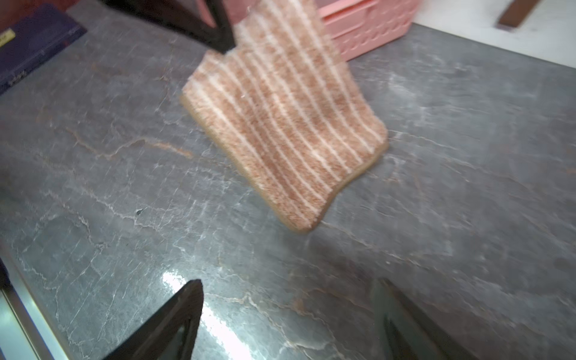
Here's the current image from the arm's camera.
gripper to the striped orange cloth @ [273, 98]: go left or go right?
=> left
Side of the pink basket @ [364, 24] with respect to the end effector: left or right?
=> right
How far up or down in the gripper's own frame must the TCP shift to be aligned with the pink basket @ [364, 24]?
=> up 13 cm
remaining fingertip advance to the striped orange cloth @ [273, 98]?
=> 13 cm
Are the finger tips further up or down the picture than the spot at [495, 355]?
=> up
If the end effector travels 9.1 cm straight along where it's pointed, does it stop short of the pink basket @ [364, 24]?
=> yes
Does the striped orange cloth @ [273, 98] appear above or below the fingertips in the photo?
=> above
